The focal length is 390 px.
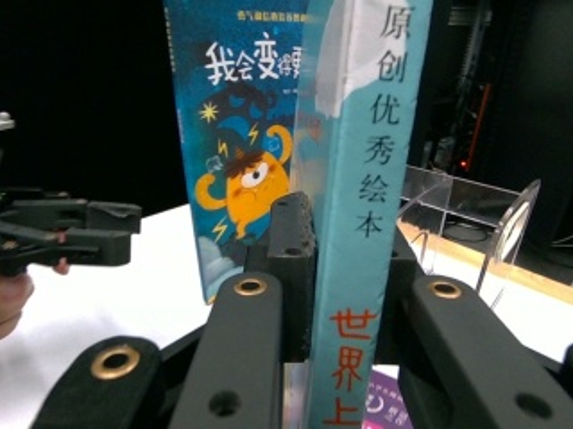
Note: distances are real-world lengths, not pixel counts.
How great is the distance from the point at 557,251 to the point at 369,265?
207.4cm

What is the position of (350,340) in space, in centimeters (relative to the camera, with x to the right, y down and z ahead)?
(1.2, 2.4, 7.4)

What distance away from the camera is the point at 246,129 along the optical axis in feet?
1.224

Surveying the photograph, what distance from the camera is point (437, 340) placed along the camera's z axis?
0.063 metres

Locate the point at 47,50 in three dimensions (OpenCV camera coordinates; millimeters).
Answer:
(-552, -379, 901)

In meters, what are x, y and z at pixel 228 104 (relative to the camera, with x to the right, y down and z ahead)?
(-0.053, -0.100, 0.355)

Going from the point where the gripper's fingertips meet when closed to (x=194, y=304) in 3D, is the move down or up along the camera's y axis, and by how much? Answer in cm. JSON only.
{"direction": "down", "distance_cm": 8.8}

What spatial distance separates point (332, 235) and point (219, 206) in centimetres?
32.1

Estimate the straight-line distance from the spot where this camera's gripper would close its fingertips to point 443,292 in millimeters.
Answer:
43

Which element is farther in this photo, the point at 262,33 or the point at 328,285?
the point at 262,33

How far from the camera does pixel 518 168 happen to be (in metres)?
1.696

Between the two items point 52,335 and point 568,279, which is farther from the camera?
point 568,279

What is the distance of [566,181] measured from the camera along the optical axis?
4.621 ft

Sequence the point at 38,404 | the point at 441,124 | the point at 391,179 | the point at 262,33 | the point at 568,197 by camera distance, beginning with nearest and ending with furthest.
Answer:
the point at 391,179, the point at 38,404, the point at 262,33, the point at 568,197, the point at 441,124

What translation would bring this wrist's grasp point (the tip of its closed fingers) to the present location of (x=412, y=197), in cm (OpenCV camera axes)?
(13.4, -2.6, 33.0)

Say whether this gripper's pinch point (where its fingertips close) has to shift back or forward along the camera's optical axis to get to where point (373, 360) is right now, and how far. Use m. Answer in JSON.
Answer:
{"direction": "back", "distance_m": 0.028}

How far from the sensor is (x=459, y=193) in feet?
1.315

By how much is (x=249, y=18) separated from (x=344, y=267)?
333mm

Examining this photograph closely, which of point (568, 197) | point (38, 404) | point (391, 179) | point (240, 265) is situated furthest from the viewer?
point (568, 197)

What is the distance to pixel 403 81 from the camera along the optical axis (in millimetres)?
60

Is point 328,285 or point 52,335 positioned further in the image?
point 52,335

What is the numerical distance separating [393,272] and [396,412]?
0.679 feet

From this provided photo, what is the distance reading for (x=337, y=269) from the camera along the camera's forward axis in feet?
0.228

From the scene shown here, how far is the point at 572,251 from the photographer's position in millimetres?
1713

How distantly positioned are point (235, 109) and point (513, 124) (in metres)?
1.769

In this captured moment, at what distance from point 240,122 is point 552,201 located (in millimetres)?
1554

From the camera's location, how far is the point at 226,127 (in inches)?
14.19
